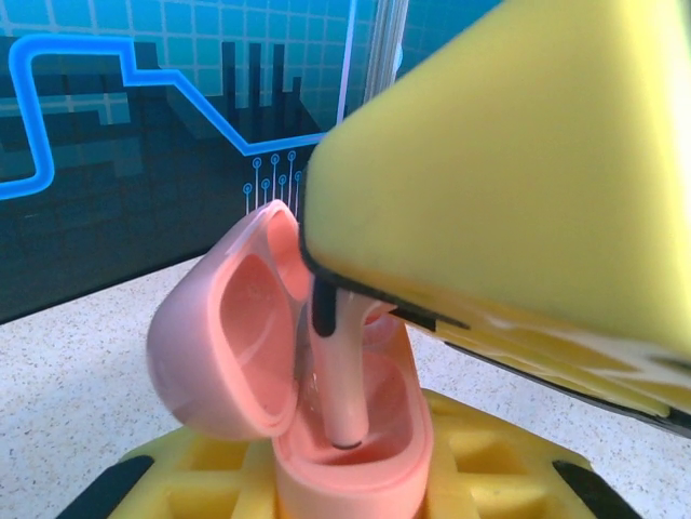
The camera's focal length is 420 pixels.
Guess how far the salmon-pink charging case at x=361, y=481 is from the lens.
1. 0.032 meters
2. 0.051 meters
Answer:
2
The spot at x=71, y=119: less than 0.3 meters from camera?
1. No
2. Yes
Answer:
1
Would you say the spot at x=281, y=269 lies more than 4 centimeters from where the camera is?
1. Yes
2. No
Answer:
1
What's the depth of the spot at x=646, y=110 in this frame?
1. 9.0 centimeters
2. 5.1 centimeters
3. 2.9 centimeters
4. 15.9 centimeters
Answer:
3
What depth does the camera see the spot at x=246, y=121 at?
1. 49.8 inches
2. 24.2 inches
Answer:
2
